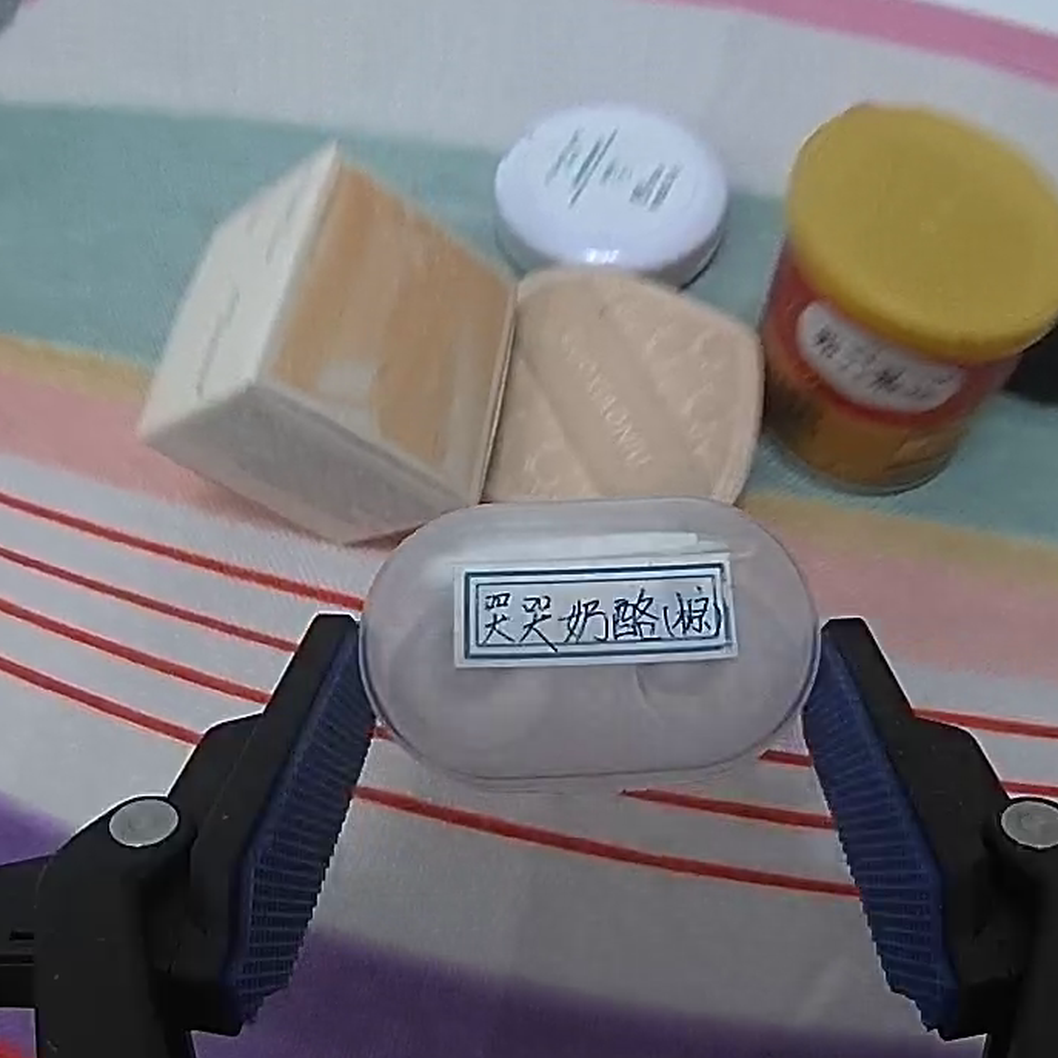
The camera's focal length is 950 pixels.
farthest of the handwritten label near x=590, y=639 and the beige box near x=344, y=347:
The beige box.
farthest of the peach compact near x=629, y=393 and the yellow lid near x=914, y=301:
The peach compact.
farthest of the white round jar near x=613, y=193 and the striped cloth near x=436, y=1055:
The white round jar.
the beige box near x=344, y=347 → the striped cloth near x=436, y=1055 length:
12.8 cm.
